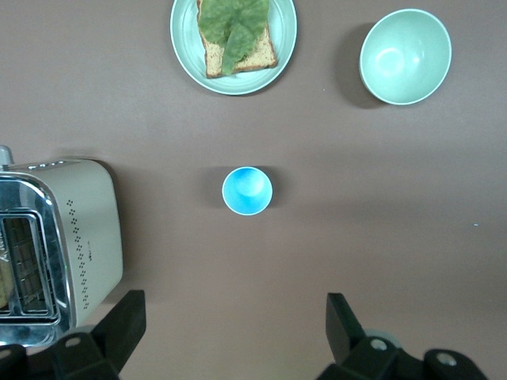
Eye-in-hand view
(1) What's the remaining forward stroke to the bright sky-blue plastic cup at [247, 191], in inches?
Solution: 15.5 inches
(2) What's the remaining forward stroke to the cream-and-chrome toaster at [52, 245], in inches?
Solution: 9.3 inches
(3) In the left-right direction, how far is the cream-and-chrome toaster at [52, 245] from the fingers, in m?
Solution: 0.258 meters to the left
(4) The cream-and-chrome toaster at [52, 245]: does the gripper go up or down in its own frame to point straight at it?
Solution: Down
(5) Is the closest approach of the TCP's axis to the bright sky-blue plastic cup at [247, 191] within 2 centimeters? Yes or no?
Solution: No
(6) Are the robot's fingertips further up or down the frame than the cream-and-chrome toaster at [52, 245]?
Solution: Down
